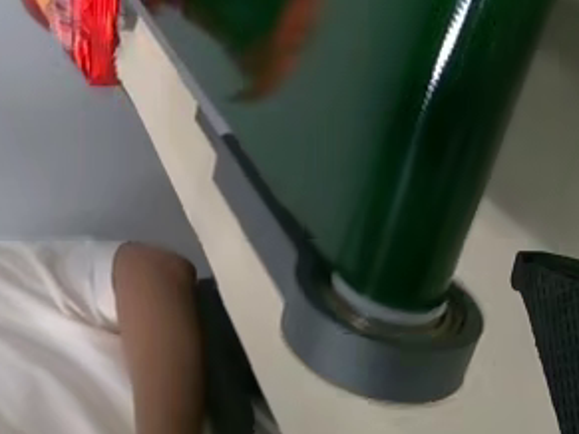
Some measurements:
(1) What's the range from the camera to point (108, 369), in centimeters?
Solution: 78.2
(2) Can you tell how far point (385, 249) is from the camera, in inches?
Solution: 5.0
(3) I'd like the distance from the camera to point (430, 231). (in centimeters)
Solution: 12.4
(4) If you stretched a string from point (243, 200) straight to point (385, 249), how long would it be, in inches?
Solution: 2.0
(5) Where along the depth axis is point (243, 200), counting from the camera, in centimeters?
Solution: 16.9
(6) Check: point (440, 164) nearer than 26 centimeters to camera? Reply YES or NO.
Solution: YES.
